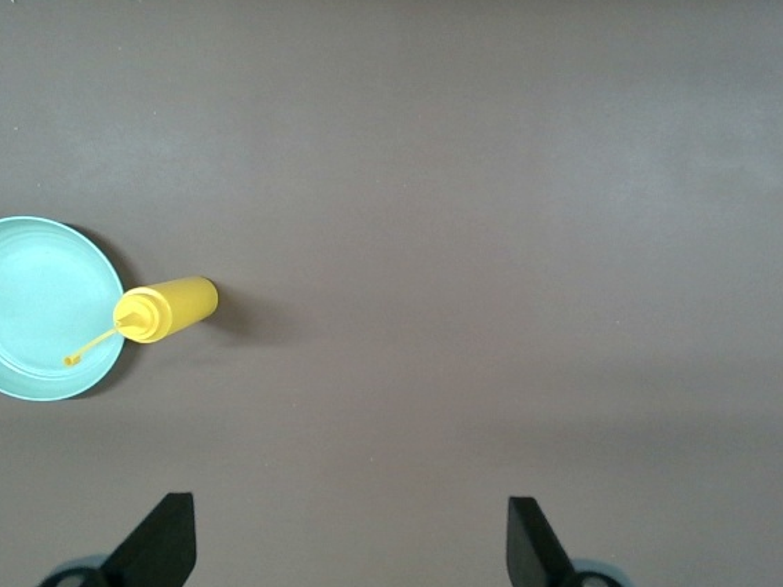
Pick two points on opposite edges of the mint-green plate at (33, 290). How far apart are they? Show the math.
True size ≈ 19.6 cm
Edge pixels: (35, 218), (35, 400)
Size in pixels = 400 - 218 = 182 px
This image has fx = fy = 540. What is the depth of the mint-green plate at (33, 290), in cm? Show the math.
Distance from the camera = focal length * true size / size in pixels = 540 * 19.6 / 182 = 58.2 cm
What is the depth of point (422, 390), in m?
0.60
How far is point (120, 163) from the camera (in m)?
0.56
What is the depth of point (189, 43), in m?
0.54
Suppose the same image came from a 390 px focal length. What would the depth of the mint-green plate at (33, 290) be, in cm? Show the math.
Distance from the camera = focal length * true size / size in pixels = 390 * 19.6 / 182 = 42.0 cm
